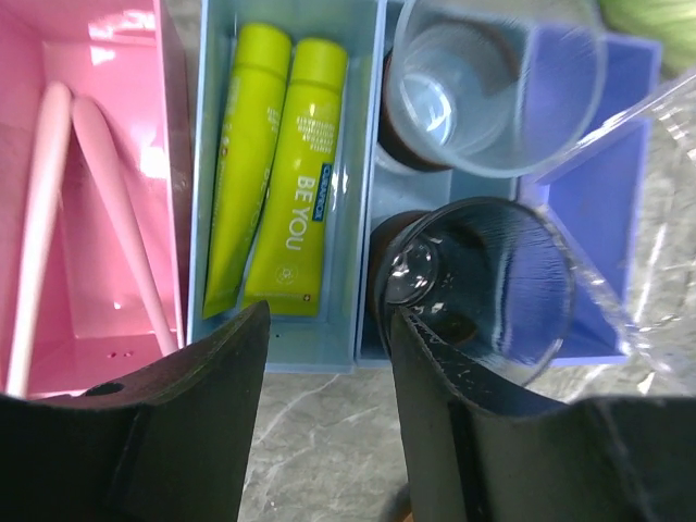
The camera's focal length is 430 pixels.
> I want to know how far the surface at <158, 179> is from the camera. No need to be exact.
23 centimetres
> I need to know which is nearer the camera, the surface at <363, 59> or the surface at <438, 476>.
the surface at <438, 476>
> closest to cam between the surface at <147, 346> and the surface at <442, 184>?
the surface at <147, 346>
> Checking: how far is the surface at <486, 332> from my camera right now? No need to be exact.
21 centimetres
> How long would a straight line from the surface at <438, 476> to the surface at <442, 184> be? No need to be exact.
22 centimetres
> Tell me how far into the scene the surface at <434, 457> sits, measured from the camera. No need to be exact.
8 centimetres
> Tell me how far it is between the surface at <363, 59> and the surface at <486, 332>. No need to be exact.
15 centimetres
